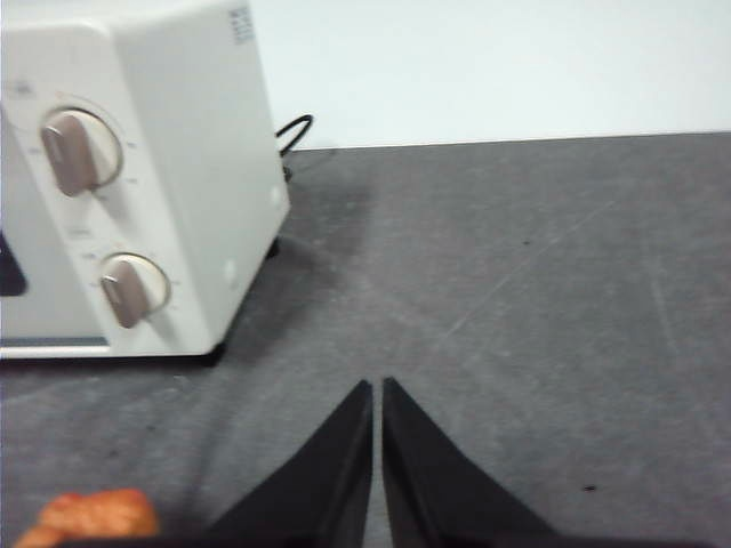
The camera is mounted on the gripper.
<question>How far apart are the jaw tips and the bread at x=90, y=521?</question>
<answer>159 millimetres</answer>
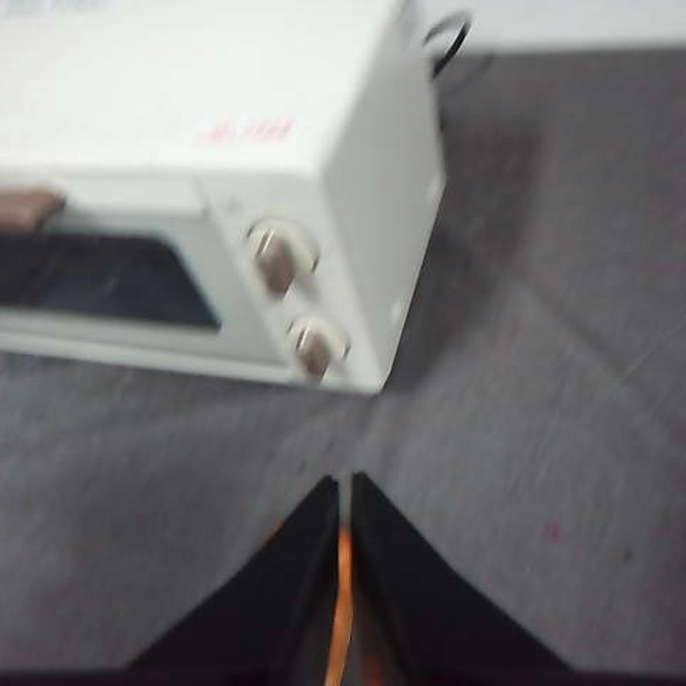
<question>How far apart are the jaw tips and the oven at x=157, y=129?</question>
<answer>250 millimetres</answer>
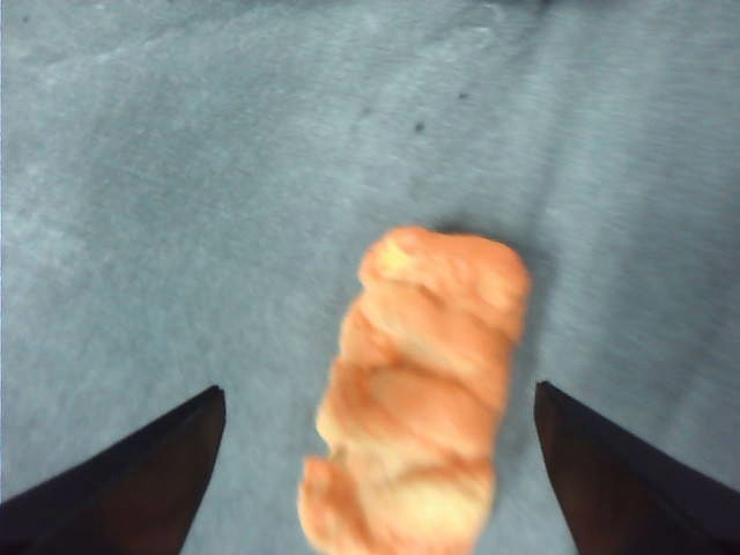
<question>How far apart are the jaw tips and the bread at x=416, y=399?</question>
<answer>31 millimetres</answer>
